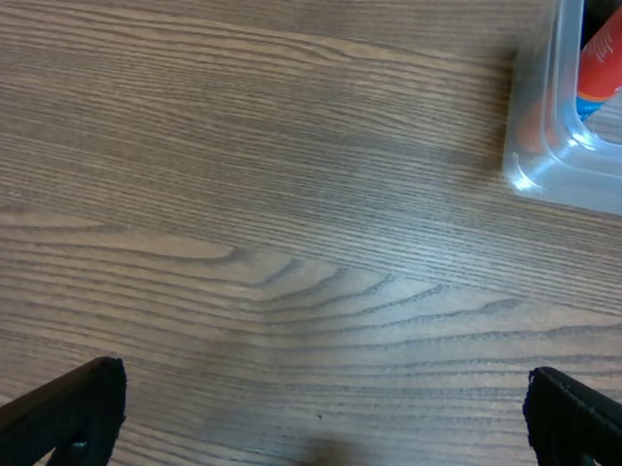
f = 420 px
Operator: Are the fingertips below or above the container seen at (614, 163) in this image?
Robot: The fingertips appear below the container seen at (614, 163) in the image.
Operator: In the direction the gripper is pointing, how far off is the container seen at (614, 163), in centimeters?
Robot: Approx. 11.2 cm.
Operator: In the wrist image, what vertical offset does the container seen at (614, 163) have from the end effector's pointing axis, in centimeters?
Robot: Should be 1.8 cm up.
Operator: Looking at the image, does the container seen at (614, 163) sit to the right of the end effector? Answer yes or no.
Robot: Yes.
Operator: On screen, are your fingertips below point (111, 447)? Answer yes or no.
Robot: No.
